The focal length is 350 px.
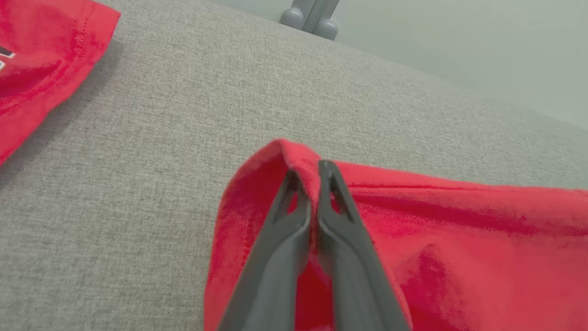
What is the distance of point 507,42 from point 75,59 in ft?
2.532

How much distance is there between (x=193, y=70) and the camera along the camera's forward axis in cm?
20.8

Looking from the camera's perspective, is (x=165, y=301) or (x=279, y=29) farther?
(x=279, y=29)

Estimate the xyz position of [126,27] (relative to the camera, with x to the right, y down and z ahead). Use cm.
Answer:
(-10.4, -8.6, 21.1)

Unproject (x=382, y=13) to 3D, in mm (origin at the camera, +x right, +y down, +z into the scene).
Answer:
(160, -275, 609)

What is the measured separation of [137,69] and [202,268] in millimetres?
120

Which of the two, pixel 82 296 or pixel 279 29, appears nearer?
pixel 82 296

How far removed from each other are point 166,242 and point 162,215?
0.48 inches

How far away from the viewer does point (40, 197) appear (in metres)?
0.135

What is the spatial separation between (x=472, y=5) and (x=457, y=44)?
8.4 centimetres

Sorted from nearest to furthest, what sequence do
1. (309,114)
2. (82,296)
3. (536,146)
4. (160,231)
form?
(82,296)
(160,231)
(309,114)
(536,146)

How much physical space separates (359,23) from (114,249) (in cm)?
60.1

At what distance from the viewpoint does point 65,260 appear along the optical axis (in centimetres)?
12.6

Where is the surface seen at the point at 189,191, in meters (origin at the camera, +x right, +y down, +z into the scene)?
(-0.048, 0.012, 0.159)

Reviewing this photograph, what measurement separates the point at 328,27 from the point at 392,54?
0.497 ft

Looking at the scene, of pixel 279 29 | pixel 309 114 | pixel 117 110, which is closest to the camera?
pixel 117 110

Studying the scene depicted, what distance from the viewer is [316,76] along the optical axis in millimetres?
259

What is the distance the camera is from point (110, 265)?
0.131m

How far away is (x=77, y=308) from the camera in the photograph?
120mm

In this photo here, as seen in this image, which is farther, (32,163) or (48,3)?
(48,3)

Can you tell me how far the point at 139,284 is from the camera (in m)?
0.131

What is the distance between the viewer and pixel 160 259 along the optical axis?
0.138 meters

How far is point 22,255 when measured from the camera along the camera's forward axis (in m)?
0.122
